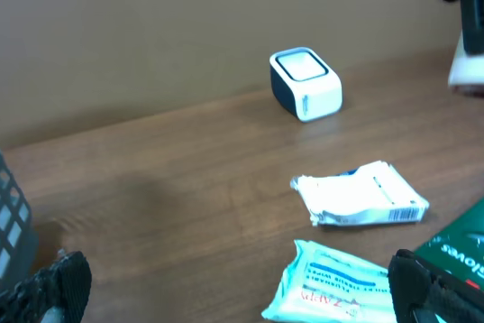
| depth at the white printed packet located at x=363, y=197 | 310 mm |
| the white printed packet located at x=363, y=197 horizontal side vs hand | Right |
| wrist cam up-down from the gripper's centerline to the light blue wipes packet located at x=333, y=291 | Down: 106 mm |
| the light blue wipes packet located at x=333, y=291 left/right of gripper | Right |
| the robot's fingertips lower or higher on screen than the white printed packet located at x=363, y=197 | Lower |
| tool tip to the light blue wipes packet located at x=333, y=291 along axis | 79 mm |
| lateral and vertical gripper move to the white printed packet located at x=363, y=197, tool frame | Right: 130 mm and down: 97 mm |
